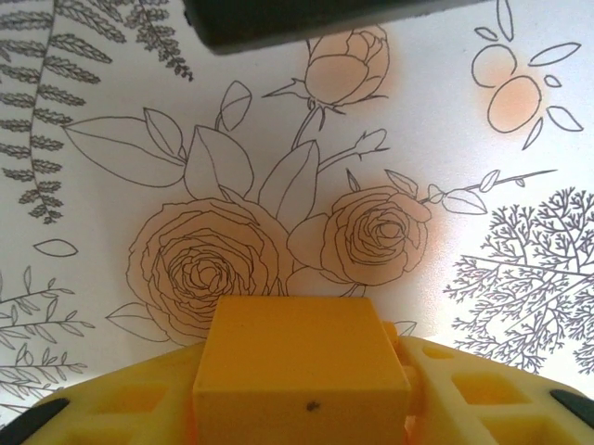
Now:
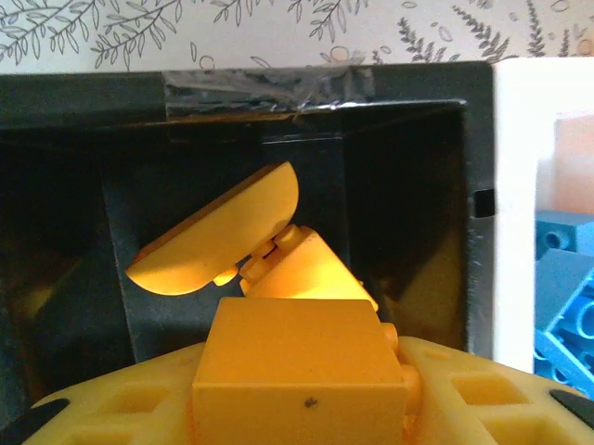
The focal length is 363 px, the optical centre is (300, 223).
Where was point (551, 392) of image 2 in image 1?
on the gripper
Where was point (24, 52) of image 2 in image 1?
out of view
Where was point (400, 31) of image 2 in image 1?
out of view
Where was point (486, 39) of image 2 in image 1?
out of view
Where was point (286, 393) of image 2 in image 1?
moved
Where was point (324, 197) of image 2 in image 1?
out of view
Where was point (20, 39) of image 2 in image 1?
out of view
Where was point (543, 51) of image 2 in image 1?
out of view
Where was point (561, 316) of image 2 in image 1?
out of view
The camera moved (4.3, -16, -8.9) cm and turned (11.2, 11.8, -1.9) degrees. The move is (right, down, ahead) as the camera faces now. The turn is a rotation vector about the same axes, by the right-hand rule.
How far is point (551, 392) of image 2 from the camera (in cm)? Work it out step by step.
In image 1: it moves with the camera, so can't triangulate
Depth by eye: about 6.3 cm
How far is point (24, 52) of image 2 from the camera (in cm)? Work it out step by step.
In image 1: out of view, so can't triangulate
Depth by eye: about 12.7 cm
